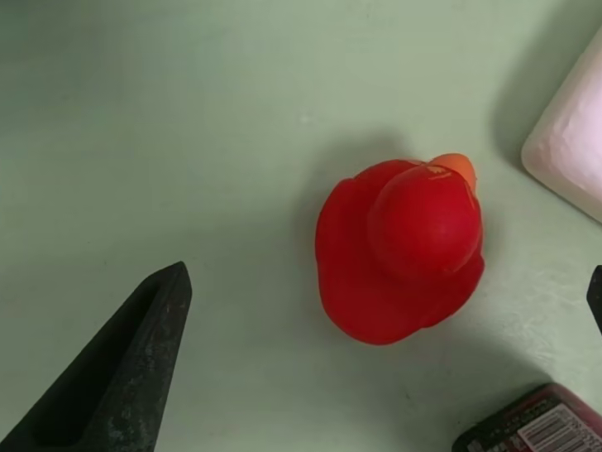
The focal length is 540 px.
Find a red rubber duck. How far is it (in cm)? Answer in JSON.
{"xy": [398, 224], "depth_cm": 11.9}
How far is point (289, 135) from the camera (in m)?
0.154
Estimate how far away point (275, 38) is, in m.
0.149
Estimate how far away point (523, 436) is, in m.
0.143
